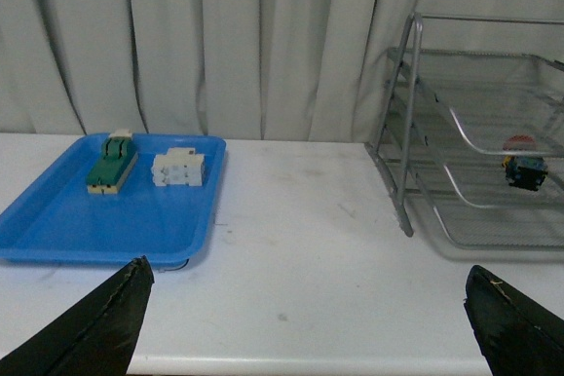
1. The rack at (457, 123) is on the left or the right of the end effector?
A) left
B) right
B
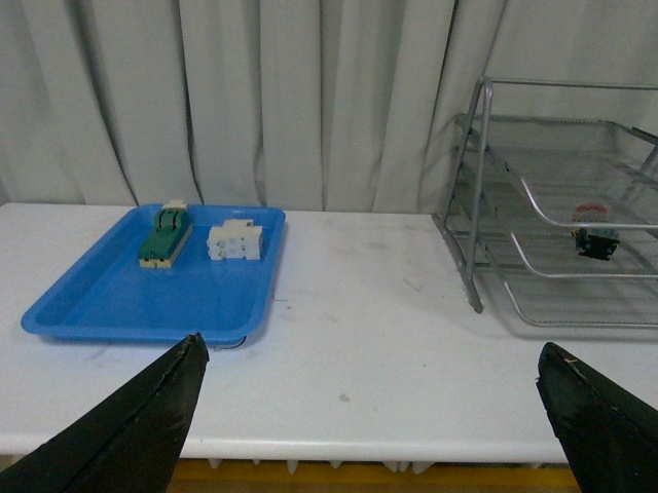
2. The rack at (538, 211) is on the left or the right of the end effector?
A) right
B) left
A
